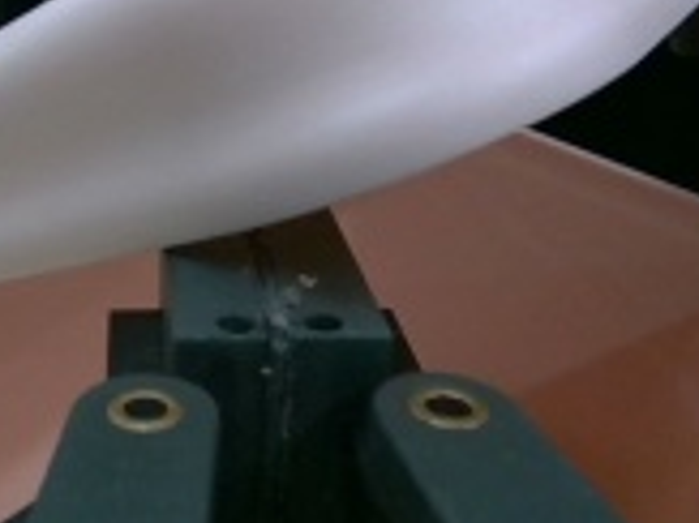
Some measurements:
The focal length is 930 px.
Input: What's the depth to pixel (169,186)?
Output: 88 mm
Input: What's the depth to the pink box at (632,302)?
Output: 305 mm
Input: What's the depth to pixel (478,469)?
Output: 66 mm
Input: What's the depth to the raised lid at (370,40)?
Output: 82 mm
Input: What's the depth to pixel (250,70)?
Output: 82 mm
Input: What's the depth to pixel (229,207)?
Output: 88 mm
